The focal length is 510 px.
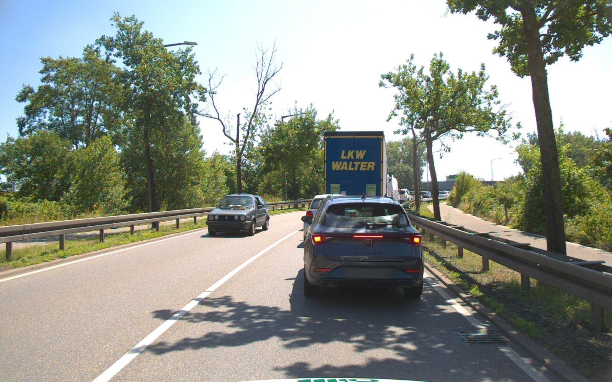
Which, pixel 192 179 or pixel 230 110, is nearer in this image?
pixel 230 110

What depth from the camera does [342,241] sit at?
6726 mm

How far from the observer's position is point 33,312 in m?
6.40

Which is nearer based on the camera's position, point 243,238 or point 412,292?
point 412,292

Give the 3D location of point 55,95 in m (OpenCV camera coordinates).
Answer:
(-20.81, -7.18, 41.89)

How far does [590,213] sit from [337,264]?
30.2 ft

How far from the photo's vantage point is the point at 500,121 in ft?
60.9

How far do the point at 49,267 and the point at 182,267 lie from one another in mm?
2569

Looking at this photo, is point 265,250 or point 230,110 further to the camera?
point 230,110

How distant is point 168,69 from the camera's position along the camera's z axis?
19.0 meters

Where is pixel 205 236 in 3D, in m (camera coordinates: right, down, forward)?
(-3.58, 1.59, 17.37)

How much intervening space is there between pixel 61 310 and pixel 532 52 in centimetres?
757

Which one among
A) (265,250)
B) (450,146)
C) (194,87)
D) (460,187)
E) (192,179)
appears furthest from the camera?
(460,187)

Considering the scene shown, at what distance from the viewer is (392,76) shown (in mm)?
17462

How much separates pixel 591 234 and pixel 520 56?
579 centimetres

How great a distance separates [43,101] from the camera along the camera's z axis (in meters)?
41.7

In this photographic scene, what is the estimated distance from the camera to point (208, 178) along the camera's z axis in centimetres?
4021

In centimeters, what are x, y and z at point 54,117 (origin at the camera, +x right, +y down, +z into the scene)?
(-2095, -547, 4199)

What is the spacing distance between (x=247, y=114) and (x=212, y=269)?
21637 millimetres

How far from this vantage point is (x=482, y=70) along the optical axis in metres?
16.1

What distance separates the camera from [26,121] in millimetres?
43154

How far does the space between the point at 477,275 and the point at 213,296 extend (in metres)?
4.35

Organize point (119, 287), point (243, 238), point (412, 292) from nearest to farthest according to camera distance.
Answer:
point (412, 292), point (119, 287), point (243, 238)
